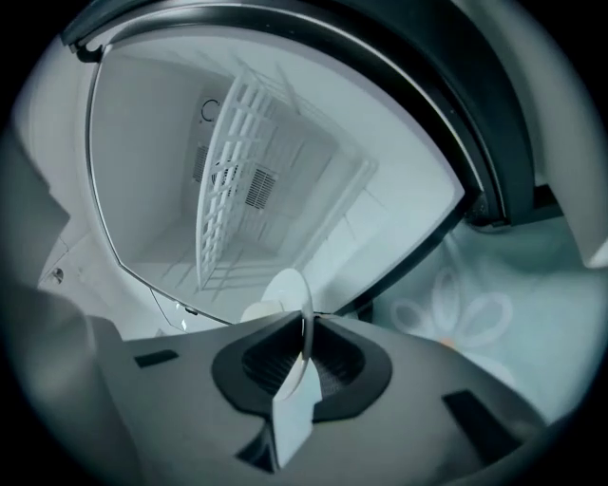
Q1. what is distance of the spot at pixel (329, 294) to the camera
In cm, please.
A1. 21.5cm

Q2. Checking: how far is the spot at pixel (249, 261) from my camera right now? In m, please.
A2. 0.354m

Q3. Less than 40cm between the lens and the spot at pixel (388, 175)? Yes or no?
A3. yes

